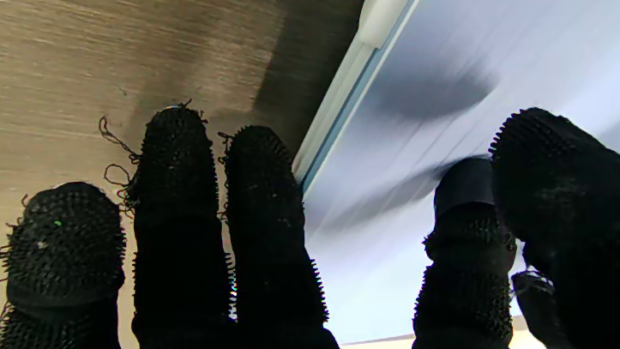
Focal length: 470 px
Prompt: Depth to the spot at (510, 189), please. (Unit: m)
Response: 0.082

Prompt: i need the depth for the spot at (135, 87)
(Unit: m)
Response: 0.121

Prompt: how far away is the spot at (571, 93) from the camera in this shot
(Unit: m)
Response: 0.121

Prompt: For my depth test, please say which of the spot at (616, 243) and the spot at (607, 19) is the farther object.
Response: spot at (607, 19)

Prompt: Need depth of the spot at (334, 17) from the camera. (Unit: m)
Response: 0.112

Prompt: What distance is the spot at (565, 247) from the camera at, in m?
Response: 0.070

